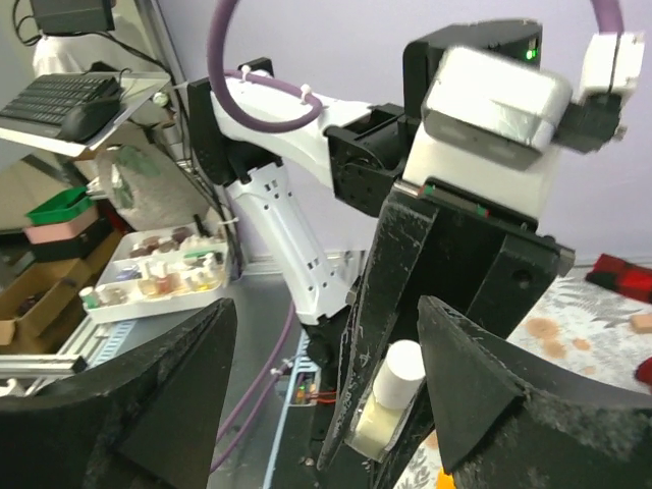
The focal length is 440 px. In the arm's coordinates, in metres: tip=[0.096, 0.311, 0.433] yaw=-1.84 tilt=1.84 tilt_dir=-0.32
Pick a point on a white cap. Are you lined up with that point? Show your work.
White cap: pixel (400, 376)
Spot straight below the gripper: (354, 420)
Gap right in the picture: about 0.021 m
Gap up in the picture: about -0.010 m, after correcting for the viewing angle (in raw pixels, the point is above the landing spot)
Picture right, in the arm's axes = (cos(yaw), sin(yaw)) = (cos(-1.84), sin(-1.84)) = (-0.266, -0.964)
Picture up, in the arm's axes = (-sin(yaw), cos(yaw)) = (0.964, -0.266)
Move = gap right * picture right + gap up * picture up = 0.021 * (-0.266, -0.964) + (-0.010) * (0.964, -0.266) = (-0.015, -0.018) m
Target = tip + move = (0.096, 0.311) + (-0.015, -0.018) = (0.081, 0.293) m
Length of the move = sqrt((-0.015)^2 + (-0.018)^2) = 0.023 m
Lined up (within 0.02 m)? 0.023 >= 0.02, so no
